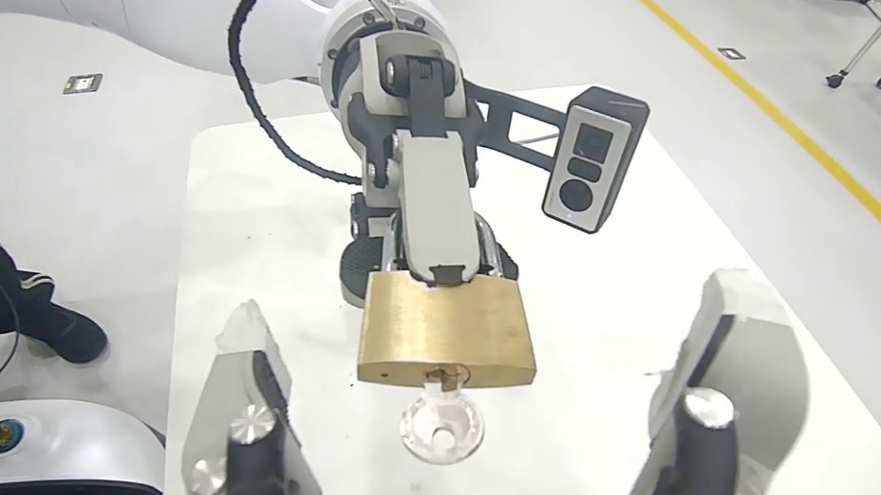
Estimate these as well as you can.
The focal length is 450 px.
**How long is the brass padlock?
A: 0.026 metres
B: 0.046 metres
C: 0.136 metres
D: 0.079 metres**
B

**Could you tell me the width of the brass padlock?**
0.027 metres

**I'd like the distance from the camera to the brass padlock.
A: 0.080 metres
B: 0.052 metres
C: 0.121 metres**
C

